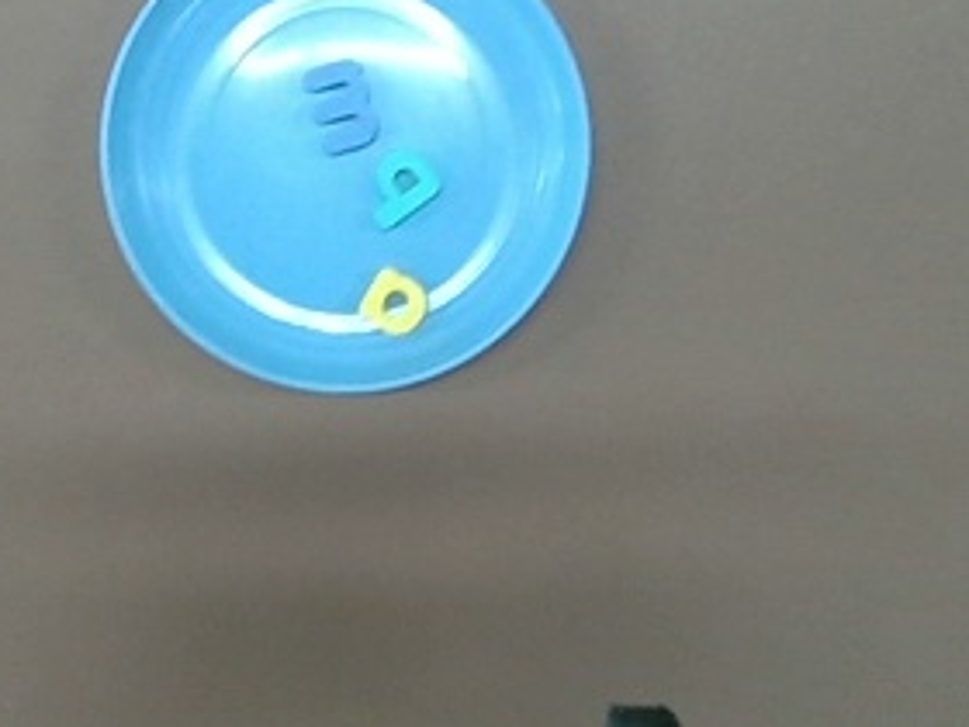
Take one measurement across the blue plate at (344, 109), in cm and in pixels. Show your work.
Physical size ≈ 19.7 cm
Edge pixels: (102, 148), (590, 148)
Size in the image = 590 − 102 = 488 px
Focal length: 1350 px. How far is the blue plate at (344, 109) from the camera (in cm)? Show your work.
Depth = focal length × physical size / size in the image = 1350 × 19.7 / 488 = 54.5 cm
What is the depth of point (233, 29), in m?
0.56
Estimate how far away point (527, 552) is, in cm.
56.6
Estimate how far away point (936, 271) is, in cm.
54.8
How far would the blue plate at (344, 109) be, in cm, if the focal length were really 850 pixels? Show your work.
Depth = focal length × physical size / size in the image = 850 × 19.7 / 488 = 34.3 cm
